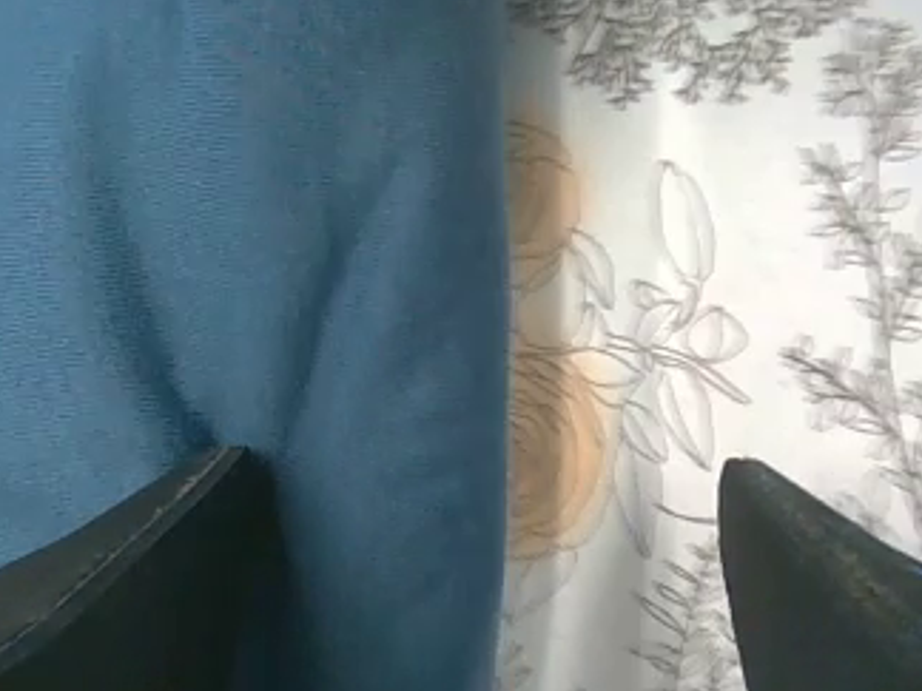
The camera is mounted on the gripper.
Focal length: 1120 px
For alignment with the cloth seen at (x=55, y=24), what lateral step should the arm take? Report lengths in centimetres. Left 5.6 cm
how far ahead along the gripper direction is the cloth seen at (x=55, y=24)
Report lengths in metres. About 0.044 m
